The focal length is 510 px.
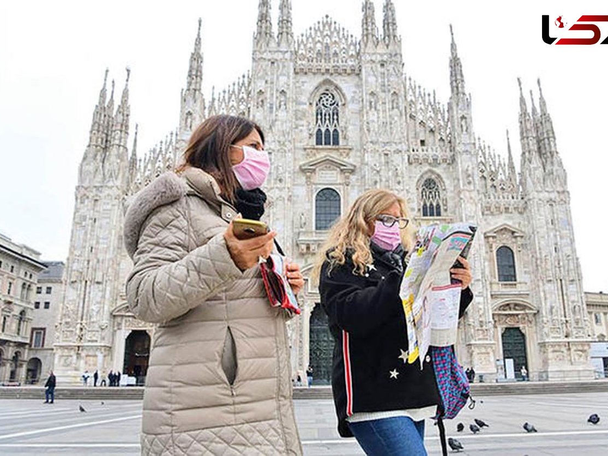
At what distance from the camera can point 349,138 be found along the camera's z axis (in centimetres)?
2890

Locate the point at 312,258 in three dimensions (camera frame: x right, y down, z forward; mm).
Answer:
(449, 1557, 26358)

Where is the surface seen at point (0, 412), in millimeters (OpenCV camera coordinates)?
(-8037, 4869, 13577)

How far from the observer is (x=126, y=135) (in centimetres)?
2846

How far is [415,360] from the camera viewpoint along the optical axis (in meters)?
2.61

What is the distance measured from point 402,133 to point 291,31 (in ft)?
29.1

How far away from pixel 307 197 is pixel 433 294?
2518cm

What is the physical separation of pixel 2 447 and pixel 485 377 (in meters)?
21.8

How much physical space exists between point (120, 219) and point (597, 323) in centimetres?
4862

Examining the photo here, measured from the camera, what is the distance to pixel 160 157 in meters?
28.3

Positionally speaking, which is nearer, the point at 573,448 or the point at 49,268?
the point at 573,448

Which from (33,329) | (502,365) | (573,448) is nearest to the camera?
(573,448)

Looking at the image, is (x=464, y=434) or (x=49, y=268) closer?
(x=464, y=434)

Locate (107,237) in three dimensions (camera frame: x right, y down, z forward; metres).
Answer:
(-10.06, 0.46, 26.29)

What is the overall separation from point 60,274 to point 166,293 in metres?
61.0

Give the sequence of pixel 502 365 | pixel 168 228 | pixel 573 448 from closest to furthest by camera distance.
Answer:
pixel 168 228 → pixel 573 448 → pixel 502 365

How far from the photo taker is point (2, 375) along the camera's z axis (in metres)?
43.3

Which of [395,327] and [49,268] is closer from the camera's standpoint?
[395,327]

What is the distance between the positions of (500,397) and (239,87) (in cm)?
2119

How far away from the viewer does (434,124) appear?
96.0ft

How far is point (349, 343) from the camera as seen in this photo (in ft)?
8.81

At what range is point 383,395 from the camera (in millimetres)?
2549

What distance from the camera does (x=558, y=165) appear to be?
1103 inches
